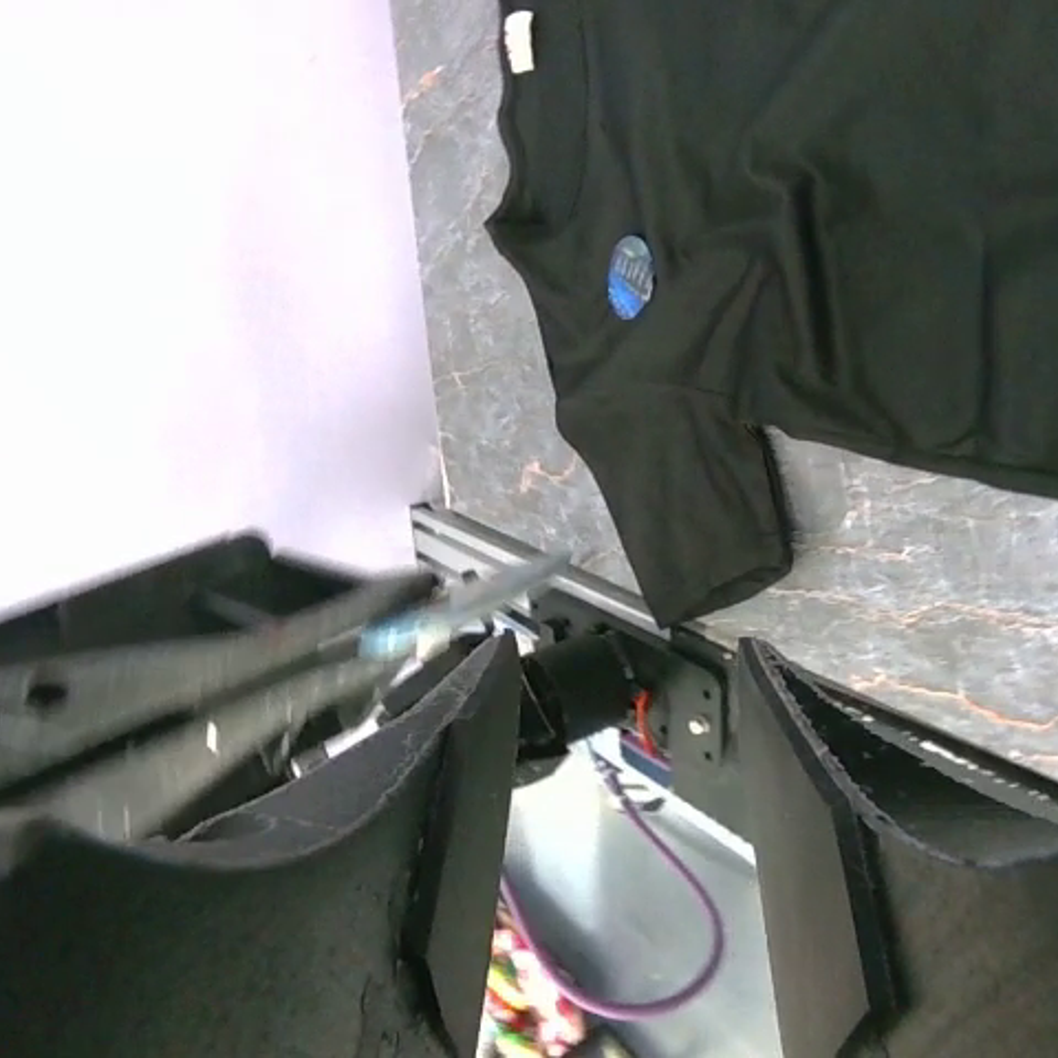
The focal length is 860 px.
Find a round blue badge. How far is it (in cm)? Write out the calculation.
Location: (631, 263)
Edges: (630, 236), (630, 318)
Span in the image = 318 - 236 = 82 px
True span ≈ 4.2 cm
Distance from the camera = focal length * true span / span in the image = 860 * 4.2 / 82 = 44.0 cm
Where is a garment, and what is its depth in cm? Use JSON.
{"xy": [1003, 243], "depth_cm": 30.2}
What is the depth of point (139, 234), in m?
0.594
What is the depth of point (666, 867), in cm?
58.2
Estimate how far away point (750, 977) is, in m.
0.534
